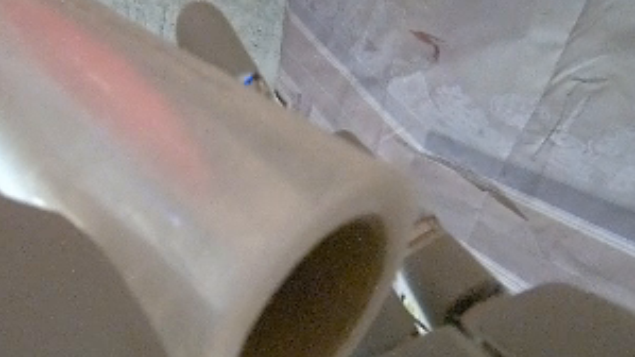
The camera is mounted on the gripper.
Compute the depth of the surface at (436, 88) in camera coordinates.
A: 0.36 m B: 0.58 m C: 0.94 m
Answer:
B
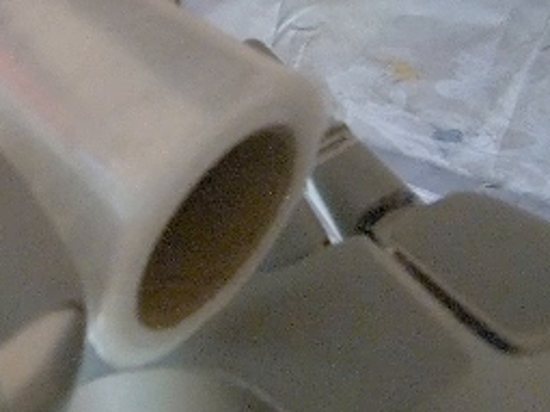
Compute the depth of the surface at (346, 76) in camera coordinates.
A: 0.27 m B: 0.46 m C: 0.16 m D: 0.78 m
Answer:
B
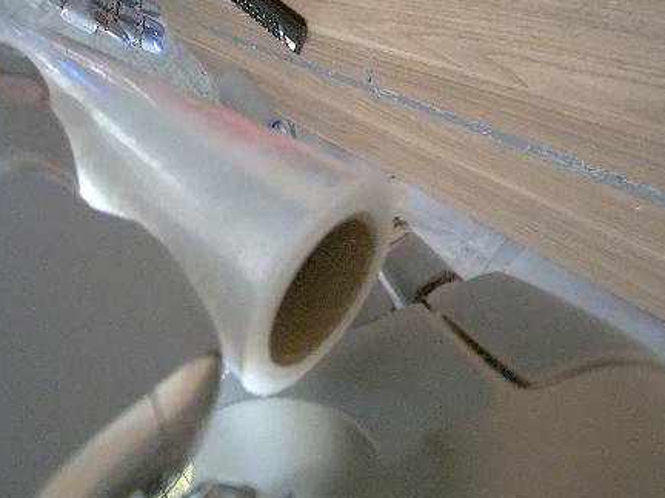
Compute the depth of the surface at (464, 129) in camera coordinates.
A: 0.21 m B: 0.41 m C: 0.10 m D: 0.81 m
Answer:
B
